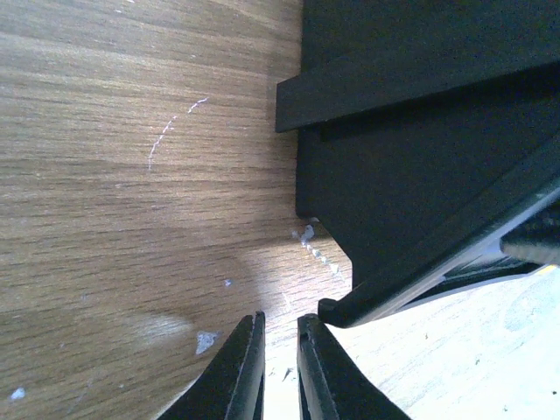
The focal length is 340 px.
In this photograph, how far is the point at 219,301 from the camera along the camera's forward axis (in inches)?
3.74

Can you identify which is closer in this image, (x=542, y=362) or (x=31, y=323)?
(x=31, y=323)

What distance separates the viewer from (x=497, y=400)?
8.26 inches

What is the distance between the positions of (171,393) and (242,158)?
65 millimetres

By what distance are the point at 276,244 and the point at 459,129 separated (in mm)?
60

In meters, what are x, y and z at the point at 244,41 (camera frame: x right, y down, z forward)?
(-0.010, -0.049, 0.097)

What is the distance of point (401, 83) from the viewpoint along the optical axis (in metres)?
0.071

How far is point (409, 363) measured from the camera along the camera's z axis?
5.96 inches

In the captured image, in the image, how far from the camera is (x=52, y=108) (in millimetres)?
71

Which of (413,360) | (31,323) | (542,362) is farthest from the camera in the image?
(542,362)

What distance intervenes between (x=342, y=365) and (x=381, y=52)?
0.217ft

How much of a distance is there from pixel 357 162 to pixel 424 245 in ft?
0.099

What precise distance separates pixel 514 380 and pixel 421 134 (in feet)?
0.778

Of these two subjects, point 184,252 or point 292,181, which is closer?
point 184,252

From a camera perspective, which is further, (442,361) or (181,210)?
(442,361)

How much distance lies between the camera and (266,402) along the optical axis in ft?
0.347

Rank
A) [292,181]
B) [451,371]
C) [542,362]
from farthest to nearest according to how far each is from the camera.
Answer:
1. [542,362]
2. [451,371]
3. [292,181]

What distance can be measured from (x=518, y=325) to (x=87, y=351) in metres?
0.256

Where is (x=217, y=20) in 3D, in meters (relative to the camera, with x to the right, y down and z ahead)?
(-0.017, -0.052, 0.092)

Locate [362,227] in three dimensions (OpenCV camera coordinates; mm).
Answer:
(21, 3, 85)

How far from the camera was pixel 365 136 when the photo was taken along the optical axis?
3.28 inches

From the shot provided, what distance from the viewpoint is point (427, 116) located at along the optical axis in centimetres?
6.8

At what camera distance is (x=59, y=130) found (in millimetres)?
72
